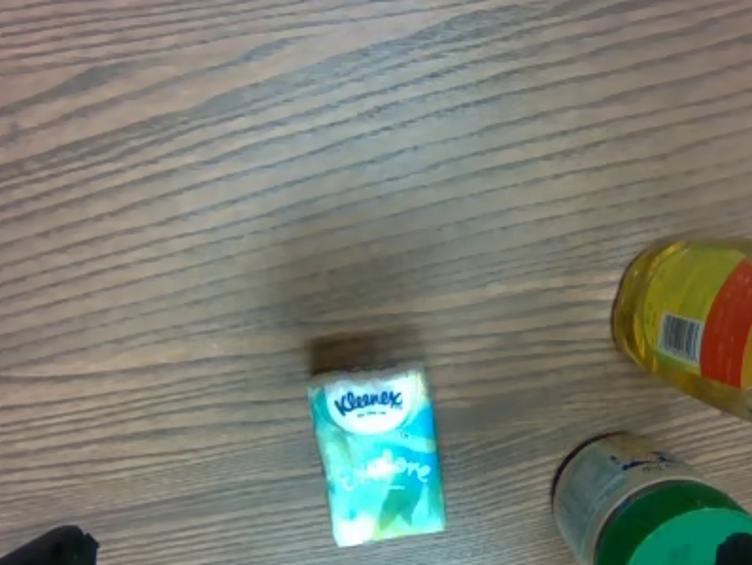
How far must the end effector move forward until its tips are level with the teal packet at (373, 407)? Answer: Approx. 15.5 centimeters.
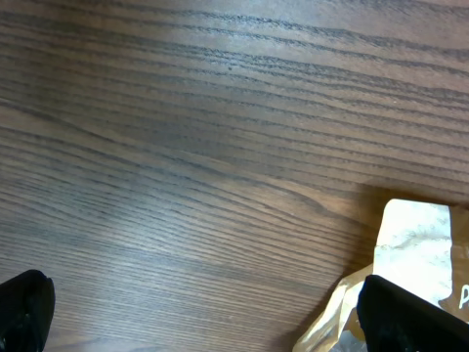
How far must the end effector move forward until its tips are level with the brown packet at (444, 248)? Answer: Approx. 7.4 centimeters.
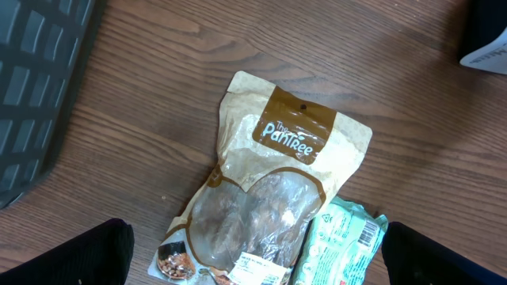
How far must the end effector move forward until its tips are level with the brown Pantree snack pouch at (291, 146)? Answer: Approx. 15.4 centimeters.
